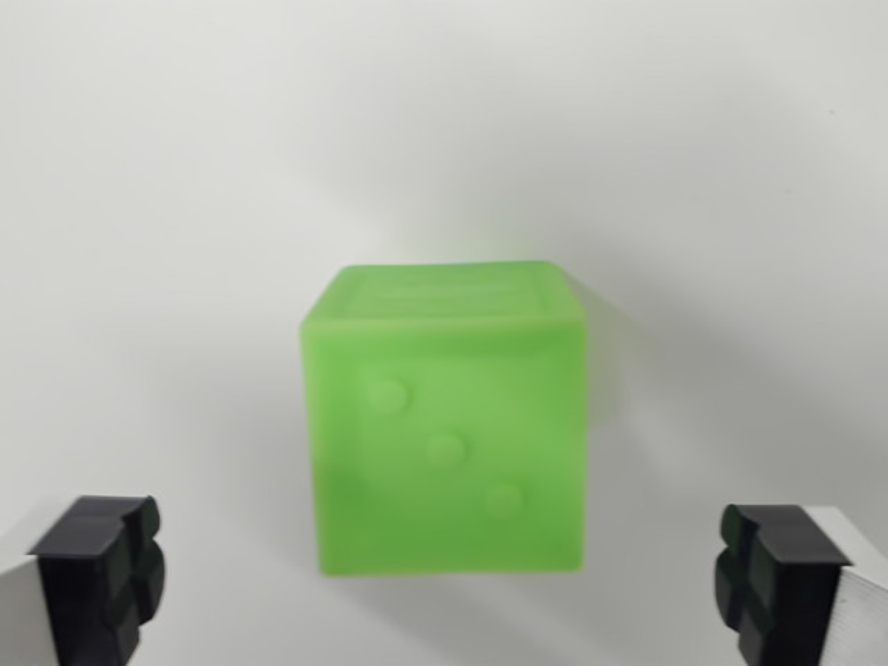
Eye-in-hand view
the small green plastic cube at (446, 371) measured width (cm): 5.1
